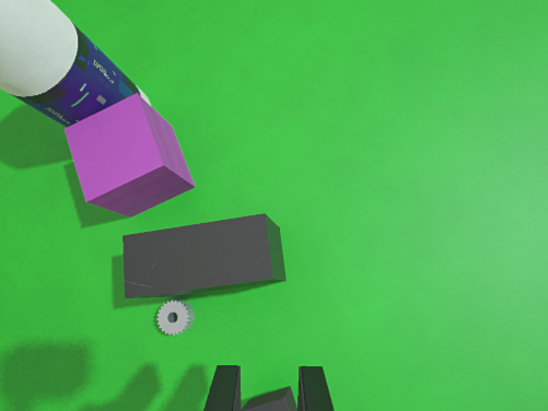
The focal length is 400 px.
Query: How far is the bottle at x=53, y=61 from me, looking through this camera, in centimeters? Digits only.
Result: 20.6
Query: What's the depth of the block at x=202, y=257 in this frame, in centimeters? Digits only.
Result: 21.8
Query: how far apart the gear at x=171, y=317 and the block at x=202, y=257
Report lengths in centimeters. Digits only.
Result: 6.8
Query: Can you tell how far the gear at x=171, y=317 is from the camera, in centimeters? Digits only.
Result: 26.0
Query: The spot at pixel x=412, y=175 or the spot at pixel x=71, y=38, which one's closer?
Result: spot at pixel x=71, y=38
